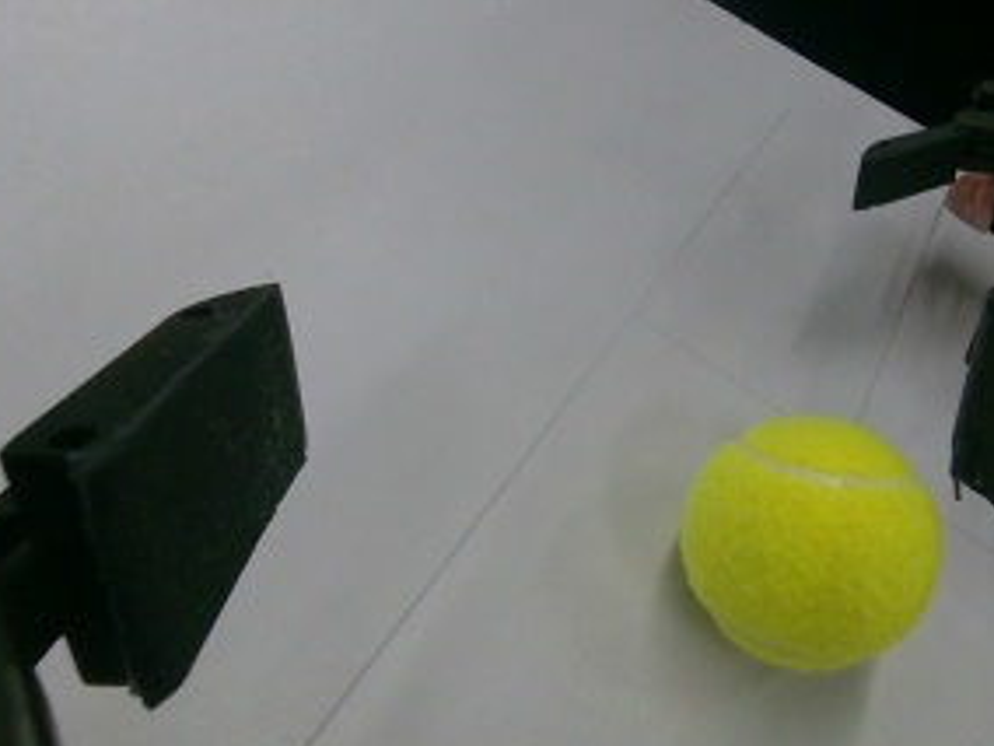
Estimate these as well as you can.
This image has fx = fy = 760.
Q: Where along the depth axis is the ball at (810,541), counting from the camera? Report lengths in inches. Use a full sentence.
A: The estimated depth of the ball at (810,541) from the camera is 7.0 inches.
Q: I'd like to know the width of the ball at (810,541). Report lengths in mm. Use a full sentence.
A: The width across the ball at (810,541) works out to 64 millimetres.
